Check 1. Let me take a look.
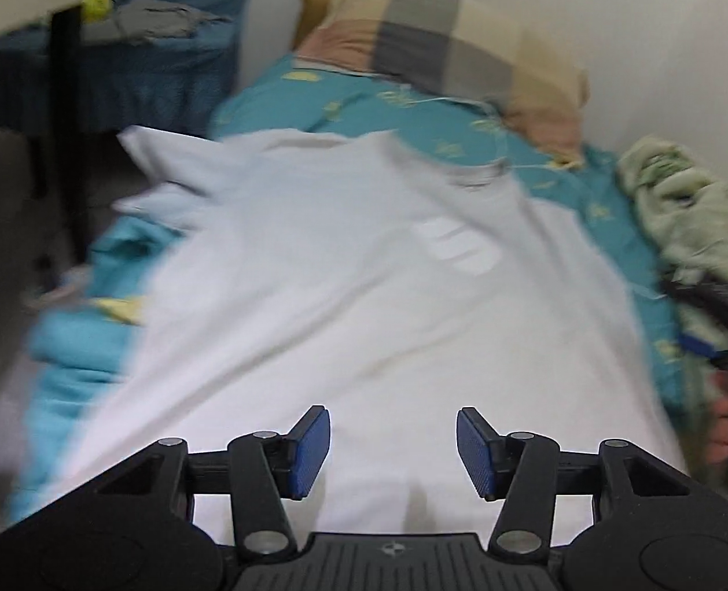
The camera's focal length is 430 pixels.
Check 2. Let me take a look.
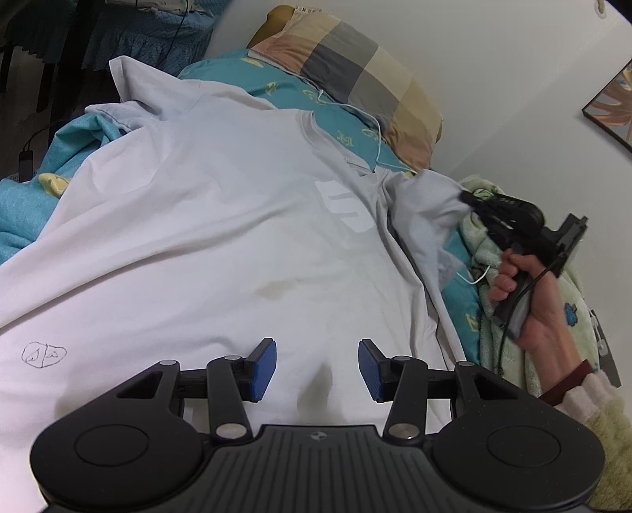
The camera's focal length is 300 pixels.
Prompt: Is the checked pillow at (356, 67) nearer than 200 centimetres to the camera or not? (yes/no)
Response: Yes.

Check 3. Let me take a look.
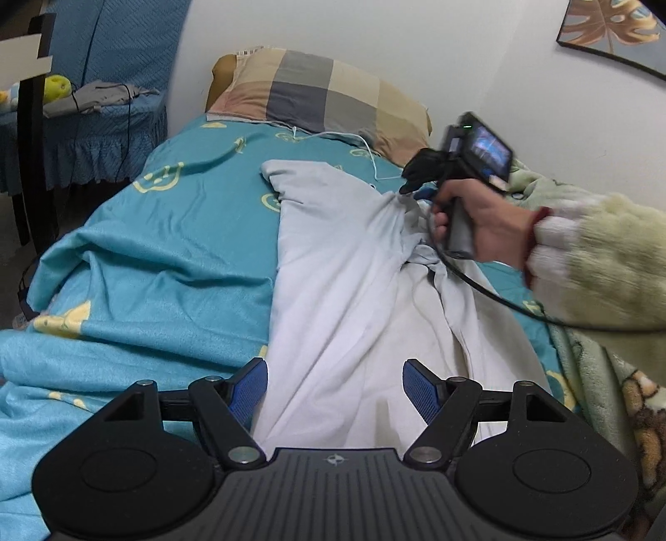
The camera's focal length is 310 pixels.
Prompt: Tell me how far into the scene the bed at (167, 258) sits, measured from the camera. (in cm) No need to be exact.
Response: The camera is 23 centimetres from the bed at (167, 258).

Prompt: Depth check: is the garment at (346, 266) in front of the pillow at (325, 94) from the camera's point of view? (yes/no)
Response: Yes.

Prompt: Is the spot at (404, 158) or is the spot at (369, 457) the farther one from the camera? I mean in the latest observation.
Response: Farther: the spot at (404, 158)

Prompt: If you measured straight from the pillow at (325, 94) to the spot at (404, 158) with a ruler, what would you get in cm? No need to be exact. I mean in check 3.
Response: It's about 31 centimetres.

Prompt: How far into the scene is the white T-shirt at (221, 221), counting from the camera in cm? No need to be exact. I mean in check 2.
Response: 22 centimetres.

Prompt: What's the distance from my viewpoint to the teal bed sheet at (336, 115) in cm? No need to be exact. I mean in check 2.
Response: It's roughly 67 centimetres from the lens.

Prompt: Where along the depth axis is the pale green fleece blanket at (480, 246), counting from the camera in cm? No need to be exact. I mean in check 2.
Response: 69 centimetres.

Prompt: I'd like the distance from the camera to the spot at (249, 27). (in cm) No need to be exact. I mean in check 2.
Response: Estimated at 81 centimetres.

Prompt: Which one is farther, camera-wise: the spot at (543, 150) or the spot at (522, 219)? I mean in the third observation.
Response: The spot at (543, 150) is the more distant one.

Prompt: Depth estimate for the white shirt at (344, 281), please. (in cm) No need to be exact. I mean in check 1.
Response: Depth: 36 centimetres.

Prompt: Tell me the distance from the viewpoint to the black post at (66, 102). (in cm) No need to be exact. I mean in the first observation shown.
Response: The camera is 55 centimetres from the black post at (66, 102).

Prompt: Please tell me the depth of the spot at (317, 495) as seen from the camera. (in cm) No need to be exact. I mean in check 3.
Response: Somewhere near 5 centimetres.

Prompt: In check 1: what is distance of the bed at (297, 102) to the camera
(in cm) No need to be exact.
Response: Roughly 64 centimetres from the viewpoint.

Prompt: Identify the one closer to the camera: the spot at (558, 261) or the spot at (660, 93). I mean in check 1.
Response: The closer one is the spot at (558, 261).

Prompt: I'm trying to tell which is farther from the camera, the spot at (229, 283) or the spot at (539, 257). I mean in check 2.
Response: I think the spot at (539, 257).

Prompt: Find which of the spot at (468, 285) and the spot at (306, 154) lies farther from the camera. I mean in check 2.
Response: The spot at (468, 285) is the farther one.

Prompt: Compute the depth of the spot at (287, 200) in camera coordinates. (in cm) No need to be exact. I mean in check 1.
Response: About 43 centimetres from the camera.

